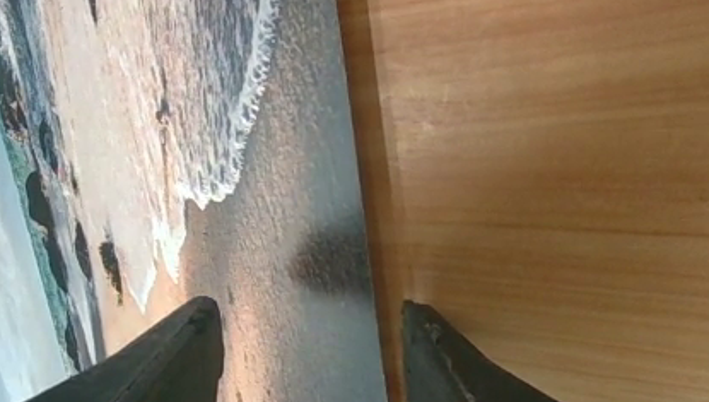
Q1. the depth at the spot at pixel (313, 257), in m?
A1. 0.157 metres.

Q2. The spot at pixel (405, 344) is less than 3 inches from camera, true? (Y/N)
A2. N.

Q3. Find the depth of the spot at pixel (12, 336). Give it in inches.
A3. 8.7 inches.

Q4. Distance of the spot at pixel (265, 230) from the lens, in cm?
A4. 16.1 centimetres.

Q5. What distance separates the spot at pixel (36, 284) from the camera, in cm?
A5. 20.7 centimetres.

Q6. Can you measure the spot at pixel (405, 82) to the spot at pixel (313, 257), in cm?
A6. 4.4 centimetres.

